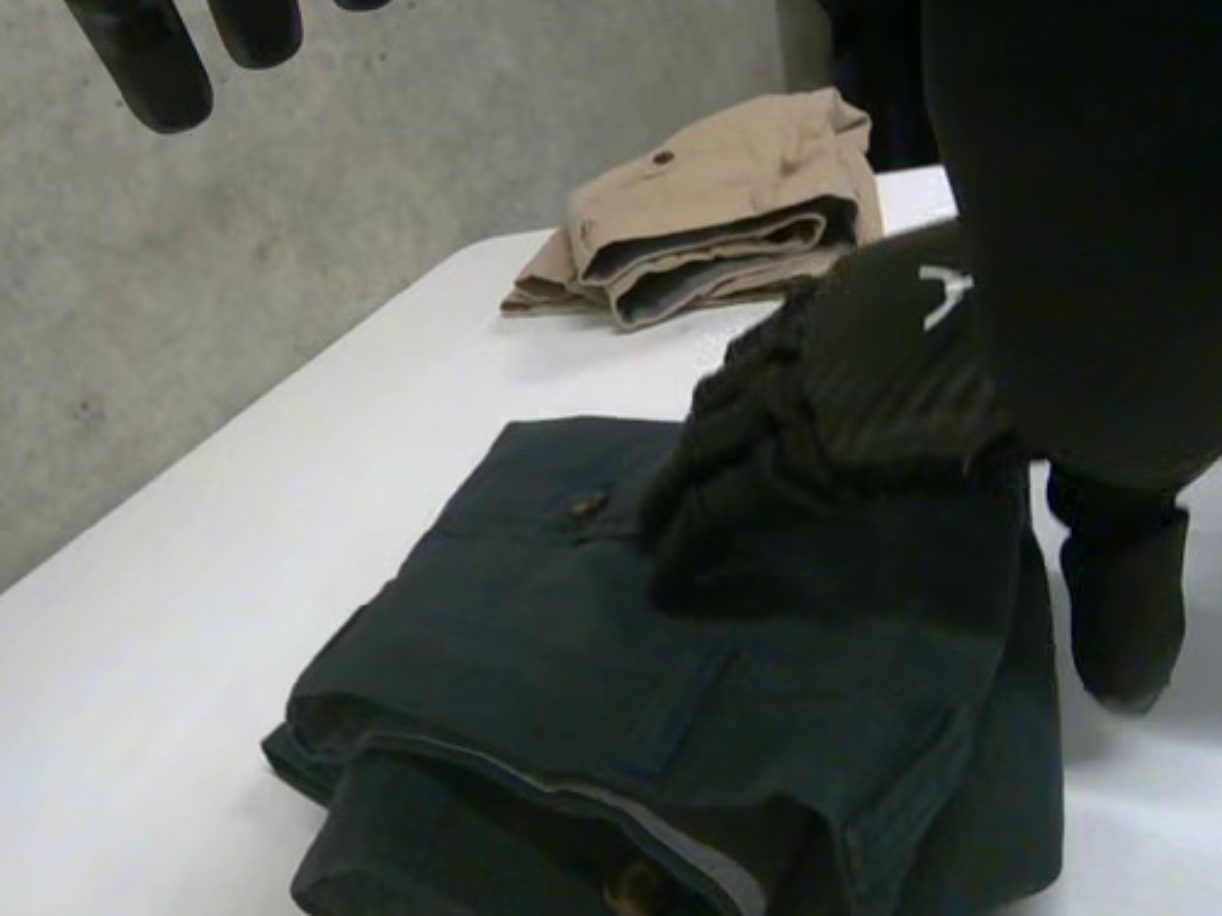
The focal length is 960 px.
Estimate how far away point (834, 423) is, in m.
0.25
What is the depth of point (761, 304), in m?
0.61
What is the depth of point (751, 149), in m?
0.68
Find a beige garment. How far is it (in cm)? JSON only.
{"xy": [710, 215], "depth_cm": 61.7}
